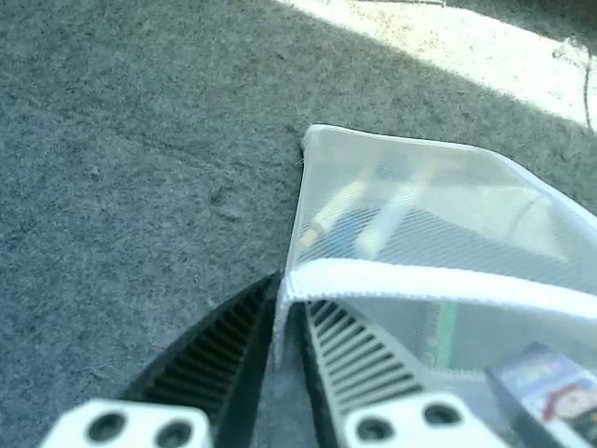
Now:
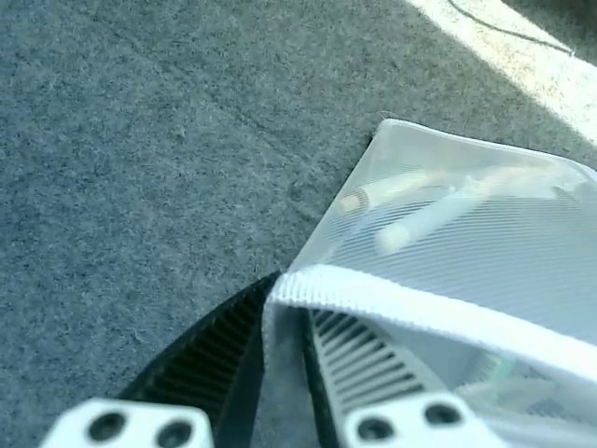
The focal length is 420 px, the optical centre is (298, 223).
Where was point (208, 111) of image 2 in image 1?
[116, 144]
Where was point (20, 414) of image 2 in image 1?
out of view
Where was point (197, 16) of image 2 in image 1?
[84, 60]
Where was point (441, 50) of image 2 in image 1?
[321, 32]
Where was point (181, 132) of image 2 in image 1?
[94, 170]
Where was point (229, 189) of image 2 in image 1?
[153, 211]
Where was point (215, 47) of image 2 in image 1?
[107, 84]
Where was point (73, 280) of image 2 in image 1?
[23, 335]
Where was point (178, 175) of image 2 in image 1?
[101, 211]
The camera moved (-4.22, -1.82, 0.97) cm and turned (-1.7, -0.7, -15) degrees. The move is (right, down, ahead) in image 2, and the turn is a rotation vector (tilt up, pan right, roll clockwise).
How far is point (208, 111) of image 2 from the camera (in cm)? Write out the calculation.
Same point in image 1: (116, 144)
Lens distortion: small
With the camera's turn undone = (116, 144) rotated by (1.7, 0.7, 15) degrees = (149, 88)
Disparity in x = 149 − 208 = -59 px
Pixels from centre = 149 − 298 = -149 px
Depth = (focal length × move right − pixels from centre × move ahead) / disparity = (420 × (-4.22) − (-149) × 0.97) / (-59) = (-1772.4 − (-144.53)) / (-59) = -1627.87 / (-59) = 27.6 cm
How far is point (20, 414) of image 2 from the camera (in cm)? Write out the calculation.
Same point in image 1: out of view, so can't triangulate
Estimated depth ≈ 24.4 cm
